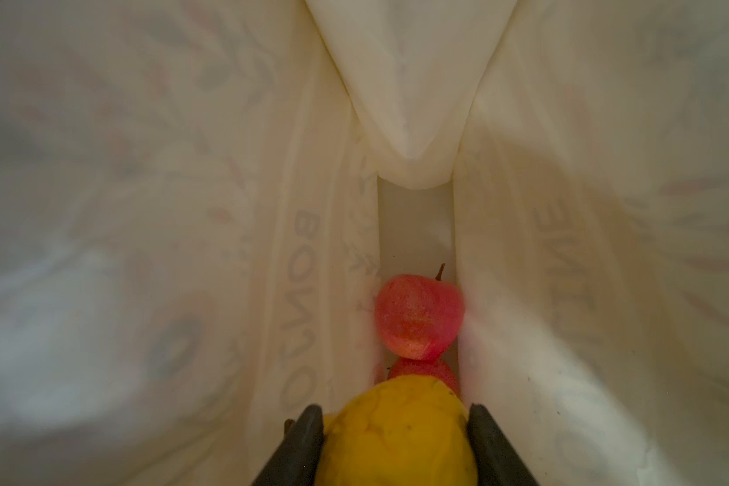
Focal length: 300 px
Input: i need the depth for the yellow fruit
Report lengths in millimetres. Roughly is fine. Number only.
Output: 72
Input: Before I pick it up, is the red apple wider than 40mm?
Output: yep
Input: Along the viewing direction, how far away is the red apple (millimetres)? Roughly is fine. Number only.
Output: 188
